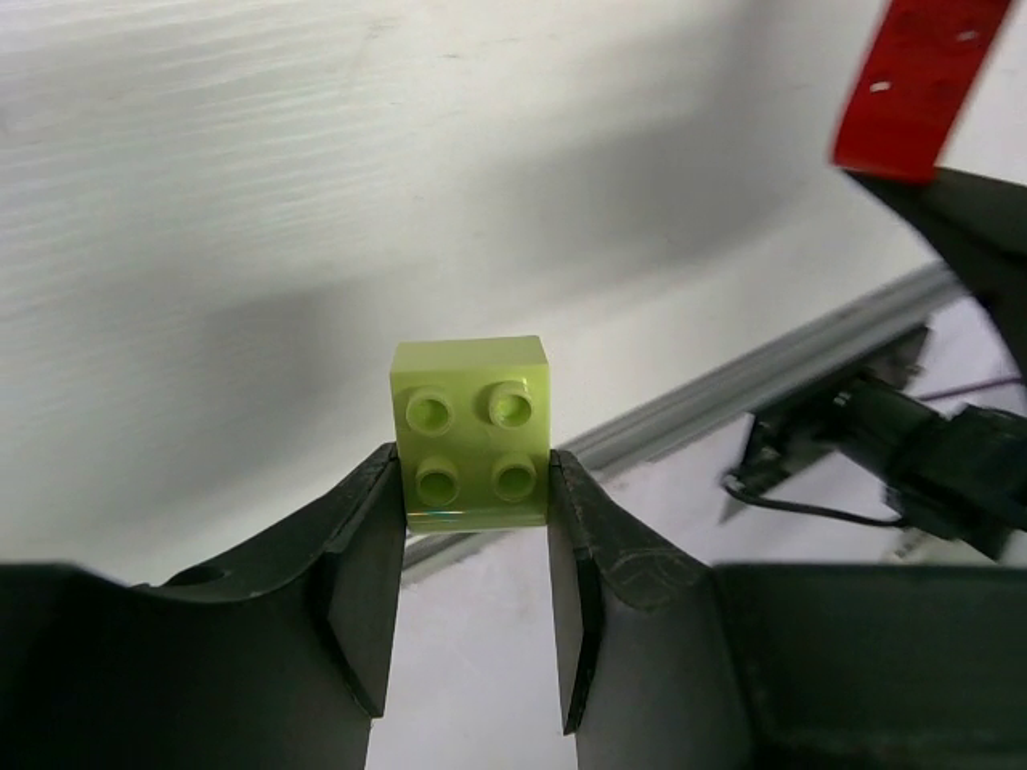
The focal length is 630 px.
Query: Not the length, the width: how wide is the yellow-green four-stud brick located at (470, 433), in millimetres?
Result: 32 mm
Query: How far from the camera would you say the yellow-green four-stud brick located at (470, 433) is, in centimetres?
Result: 13.3 cm
